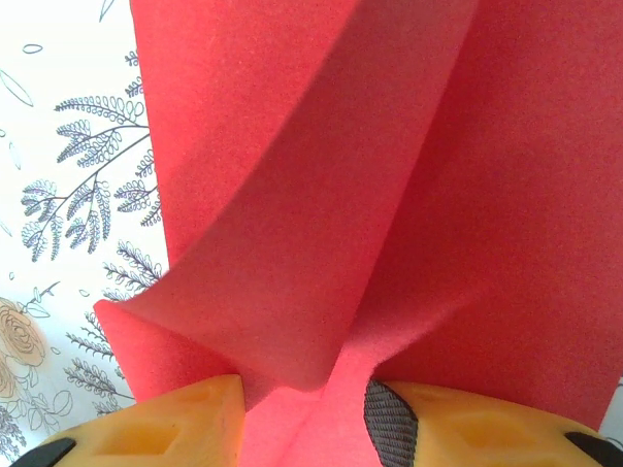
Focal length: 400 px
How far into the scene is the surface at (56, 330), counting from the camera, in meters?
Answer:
0.137 meters
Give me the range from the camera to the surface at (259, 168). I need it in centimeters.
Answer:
7.7 centimeters
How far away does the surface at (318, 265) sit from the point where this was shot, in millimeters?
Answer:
80 millimeters
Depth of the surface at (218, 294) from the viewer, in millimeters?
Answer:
92 millimeters
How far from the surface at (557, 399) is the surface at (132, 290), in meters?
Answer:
0.104 meters
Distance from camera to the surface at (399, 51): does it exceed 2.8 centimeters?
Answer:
yes
